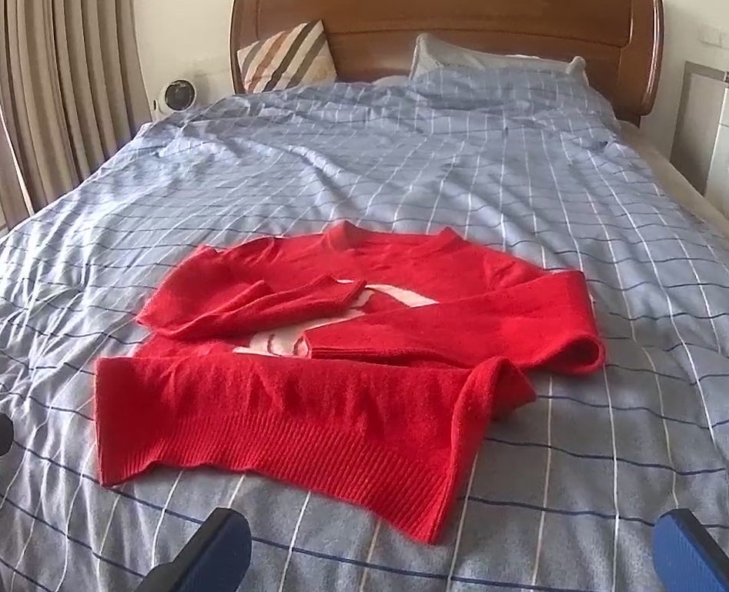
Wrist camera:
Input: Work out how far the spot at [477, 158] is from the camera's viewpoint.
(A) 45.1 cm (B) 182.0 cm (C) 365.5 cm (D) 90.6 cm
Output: D
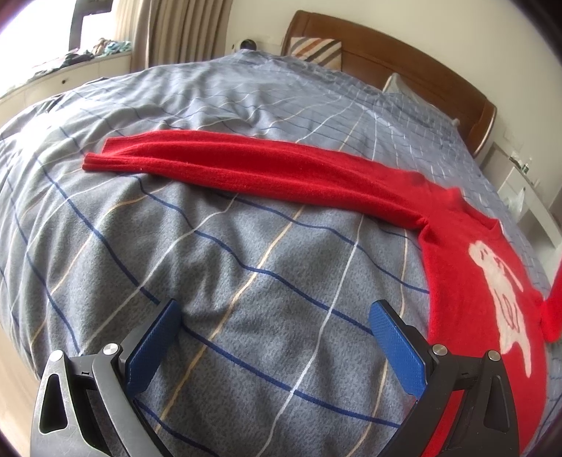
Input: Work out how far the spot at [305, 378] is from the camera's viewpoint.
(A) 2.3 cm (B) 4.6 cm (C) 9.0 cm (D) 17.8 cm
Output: C
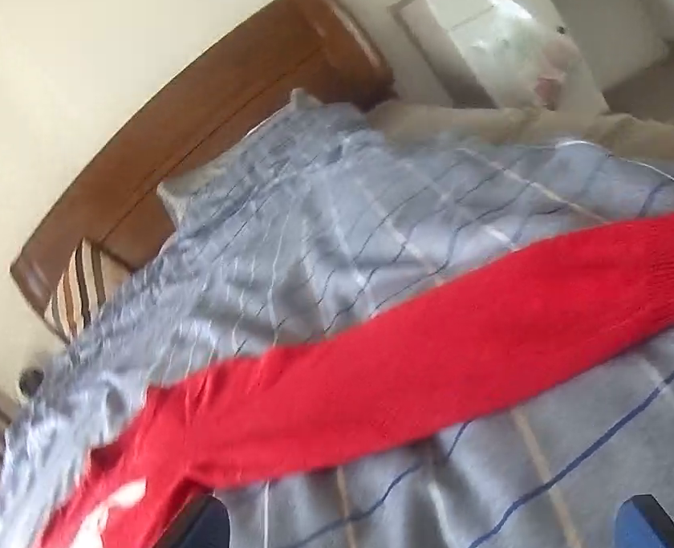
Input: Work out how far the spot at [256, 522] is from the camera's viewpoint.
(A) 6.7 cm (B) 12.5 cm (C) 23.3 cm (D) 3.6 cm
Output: C
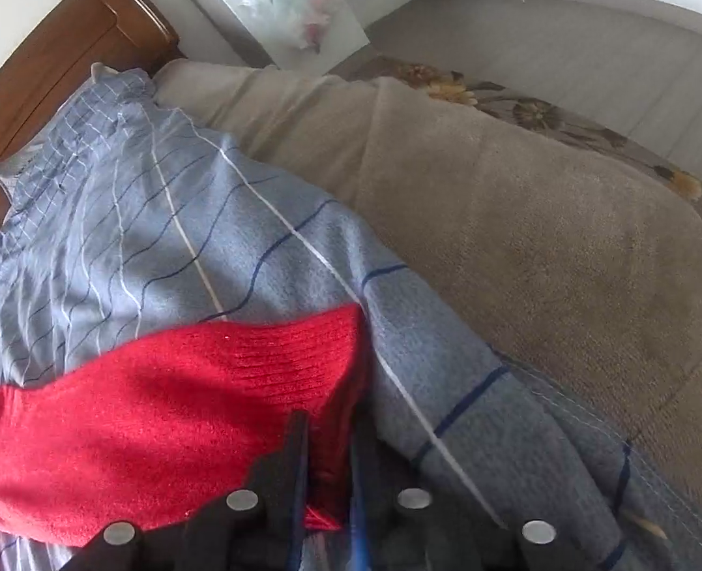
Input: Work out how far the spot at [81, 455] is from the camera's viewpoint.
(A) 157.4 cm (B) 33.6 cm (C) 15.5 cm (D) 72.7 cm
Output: C
